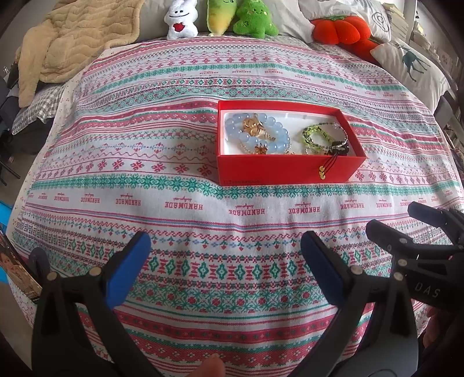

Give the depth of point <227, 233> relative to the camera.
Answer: 18.3 cm
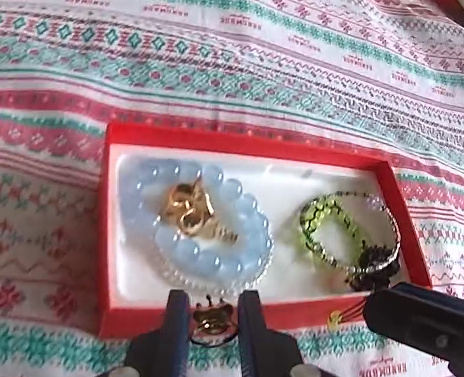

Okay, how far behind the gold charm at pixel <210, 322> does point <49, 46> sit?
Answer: 11.1 cm
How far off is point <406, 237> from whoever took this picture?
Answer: 22.3 cm
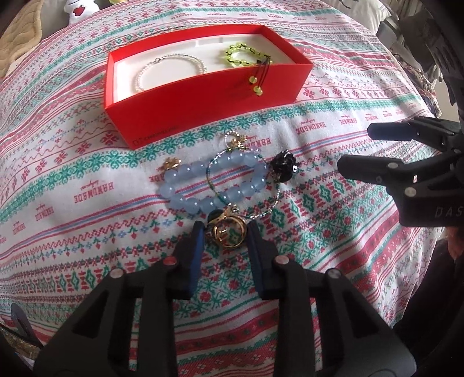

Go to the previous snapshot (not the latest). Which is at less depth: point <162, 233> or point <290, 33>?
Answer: point <162, 233>
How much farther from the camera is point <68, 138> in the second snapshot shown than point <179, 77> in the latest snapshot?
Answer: 8.5 cm
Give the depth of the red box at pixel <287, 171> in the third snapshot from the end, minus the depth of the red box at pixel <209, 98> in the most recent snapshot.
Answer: 6.1 cm
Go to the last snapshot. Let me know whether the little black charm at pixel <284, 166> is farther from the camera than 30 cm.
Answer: nope
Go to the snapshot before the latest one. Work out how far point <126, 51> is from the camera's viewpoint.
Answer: 26.5 cm
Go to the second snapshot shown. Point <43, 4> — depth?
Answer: 26.9 cm
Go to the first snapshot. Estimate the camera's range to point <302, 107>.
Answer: 21.6 cm
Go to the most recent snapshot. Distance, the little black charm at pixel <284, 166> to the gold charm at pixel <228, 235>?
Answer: 7.2 cm
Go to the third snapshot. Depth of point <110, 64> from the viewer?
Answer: 11.3 cm
